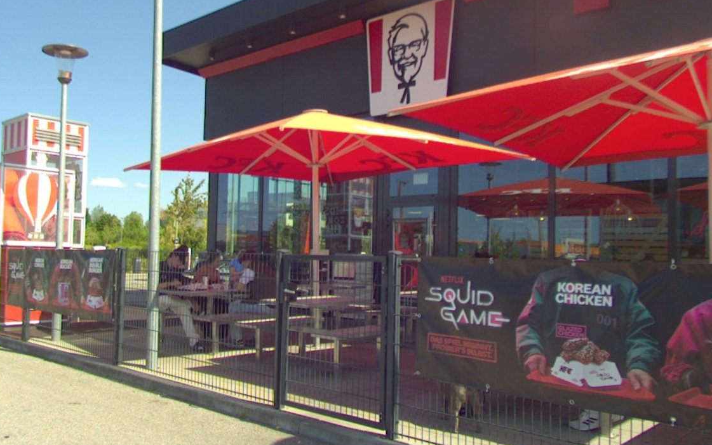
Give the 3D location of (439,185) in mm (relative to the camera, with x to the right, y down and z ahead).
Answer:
(1488, -668, 12131)

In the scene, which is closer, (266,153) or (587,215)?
(266,153)

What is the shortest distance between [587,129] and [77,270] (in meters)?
6.06

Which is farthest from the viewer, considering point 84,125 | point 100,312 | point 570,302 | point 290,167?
point 84,125

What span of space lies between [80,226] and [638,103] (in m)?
9.55

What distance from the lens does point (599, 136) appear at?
7981 millimetres

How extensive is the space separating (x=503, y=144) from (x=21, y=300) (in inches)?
248

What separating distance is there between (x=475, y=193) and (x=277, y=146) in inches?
267

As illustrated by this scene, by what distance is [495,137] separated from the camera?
7142 mm

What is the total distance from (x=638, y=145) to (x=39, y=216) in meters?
8.36

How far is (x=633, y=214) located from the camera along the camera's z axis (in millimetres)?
16191

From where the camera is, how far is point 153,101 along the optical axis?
6.66 metres

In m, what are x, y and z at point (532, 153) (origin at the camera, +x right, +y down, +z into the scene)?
(2.05, -0.80, 8.05)

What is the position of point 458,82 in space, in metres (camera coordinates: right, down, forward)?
(1.79, -2.46, 11.90)

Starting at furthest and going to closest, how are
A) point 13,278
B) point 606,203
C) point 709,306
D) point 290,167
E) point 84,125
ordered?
point 606,203, point 84,125, point 290,167, point 13,278, point 709,306

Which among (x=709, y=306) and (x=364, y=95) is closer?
(x=709, y=306)

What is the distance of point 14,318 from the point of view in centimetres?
902

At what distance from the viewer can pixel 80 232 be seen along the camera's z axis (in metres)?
11.6

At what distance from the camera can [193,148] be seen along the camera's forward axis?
7.34m

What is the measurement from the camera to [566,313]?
3.84 metres

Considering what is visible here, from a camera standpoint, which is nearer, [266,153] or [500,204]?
[266,153]

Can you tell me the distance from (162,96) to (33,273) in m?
3.16

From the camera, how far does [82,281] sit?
23.5ft
